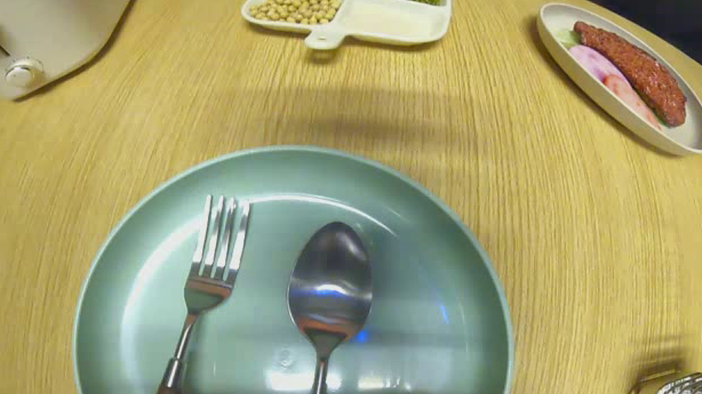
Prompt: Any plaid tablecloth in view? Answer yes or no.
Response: No.

